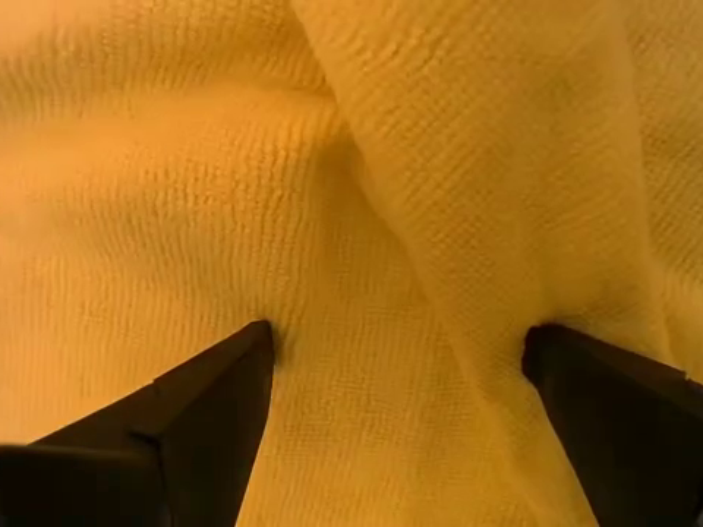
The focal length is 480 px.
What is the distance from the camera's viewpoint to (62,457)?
0.142ft

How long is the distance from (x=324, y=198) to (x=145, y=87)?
44 mm

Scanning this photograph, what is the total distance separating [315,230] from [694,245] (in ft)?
0.263

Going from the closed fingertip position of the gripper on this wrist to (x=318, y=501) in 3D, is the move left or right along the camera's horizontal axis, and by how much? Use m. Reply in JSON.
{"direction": "left", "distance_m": 0.020}

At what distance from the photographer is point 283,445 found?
0.116 metres

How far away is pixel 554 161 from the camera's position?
8.9cm

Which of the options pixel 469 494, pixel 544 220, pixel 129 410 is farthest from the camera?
pixel 469 494

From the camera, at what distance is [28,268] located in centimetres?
11.3

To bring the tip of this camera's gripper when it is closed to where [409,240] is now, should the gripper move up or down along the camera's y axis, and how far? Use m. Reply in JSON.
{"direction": "up", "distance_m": 0.025}

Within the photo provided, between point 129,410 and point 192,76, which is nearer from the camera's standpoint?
point 129,410

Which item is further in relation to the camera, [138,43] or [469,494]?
[469,494]

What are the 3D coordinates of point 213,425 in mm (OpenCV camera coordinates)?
(-22, 26, 75)

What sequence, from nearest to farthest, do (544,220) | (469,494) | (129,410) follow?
(129,410), (544,220), (469,494)

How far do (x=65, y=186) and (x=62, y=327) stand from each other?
0.035m

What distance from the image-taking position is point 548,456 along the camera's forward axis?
0.109 m

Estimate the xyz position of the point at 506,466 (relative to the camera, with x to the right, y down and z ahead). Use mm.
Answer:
(37, 49, 112)

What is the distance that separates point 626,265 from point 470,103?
0.152ft

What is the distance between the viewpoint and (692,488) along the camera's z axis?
0.061 m

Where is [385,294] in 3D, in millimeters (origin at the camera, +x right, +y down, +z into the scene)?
(8, 7, 107)

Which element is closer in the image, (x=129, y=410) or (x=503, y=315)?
(x=129, y=410)

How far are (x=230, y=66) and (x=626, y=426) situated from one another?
9.8cm

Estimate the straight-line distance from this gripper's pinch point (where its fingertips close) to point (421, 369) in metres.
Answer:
0.007

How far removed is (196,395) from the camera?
70 millimetres

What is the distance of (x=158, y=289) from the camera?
0.111 metres

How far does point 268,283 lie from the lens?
0.104m

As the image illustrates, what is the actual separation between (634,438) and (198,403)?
66 millimetres

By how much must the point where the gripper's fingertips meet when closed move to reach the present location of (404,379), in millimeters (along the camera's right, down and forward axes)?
(1, 7, 1)
